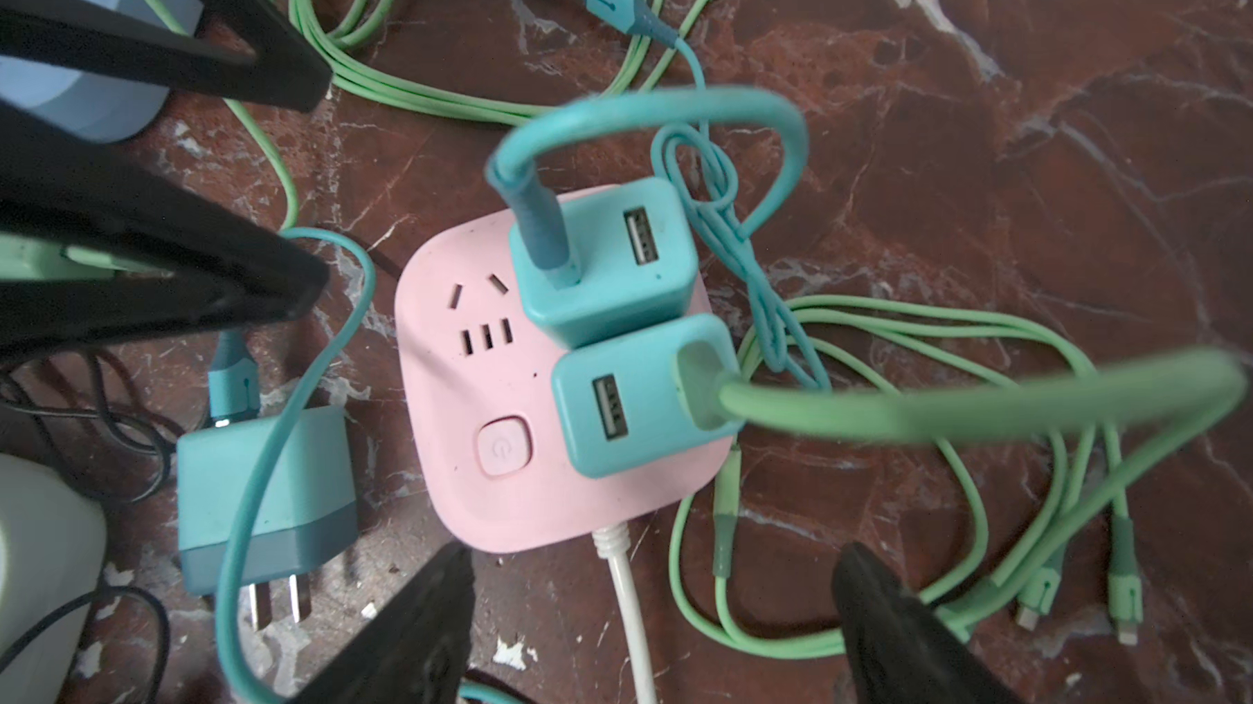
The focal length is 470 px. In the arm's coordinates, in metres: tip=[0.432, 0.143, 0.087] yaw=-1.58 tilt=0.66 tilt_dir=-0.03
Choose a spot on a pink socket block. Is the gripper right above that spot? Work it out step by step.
Pink socket block: at (509, 496)
Where the gripper would land: (640, 507)
Offset right in the image ≈ -0.039 m
Offset up in the image ≈ 0.004 m
Image right, in the arm's axes = (cos(yaw), sin(yaw)) = (cos(-1.58), sin(-1.58)) = (-0.009, -1.000)
Image up, in the arm's axes = (-sin(yaw), cos(yaw)) = (1.000, -0.009)
Move = offset right · image right + offset up · image up = -0.039 · (-0.009, -1.000) + 0.004 · (1.000, -0.009) = (0.004, 0.039) m
Goal = tip + move = (0.432, 0.143) + (0.004, 0.039) = (0.436, 0.182) m
Distance to move = √(0.004² + 0.039²) = 0.039 m
Lined up (within 0.02 m)? 0.039 ≥ 0.02, so no
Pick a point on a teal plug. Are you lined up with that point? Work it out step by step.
Teal plug: at (630, 421)
Where the gripper would land: (640, 507)
Offset right in the image ≈ -0.003 m
Offset up in the image ≈ 0.026 m
Image right, in the arm's axes = (cos(yaw), sin(yaw)) = (cos(-1.58), sin(-1.58)) = (-0.009, -1.000)
Image up, in the arm's axes = (-sin(yaw), cos(yaw)) = (1.000, -0.009)
Move = offset right · image right + offset up · image up = -0.003 · (-0.009, -1.000) + 0.026 · (1.000, -0.009) = (0.026, 0.003) m
Goal = tip + move = (0.432, 0.143) + (0.026, 0.003) = (0.458, 0.146) m
Distance to move = √(0.026² + 0.003²) = 0.026 m
Lined up (within 0.02 m)? 0.026 ≥ 0.02, so no
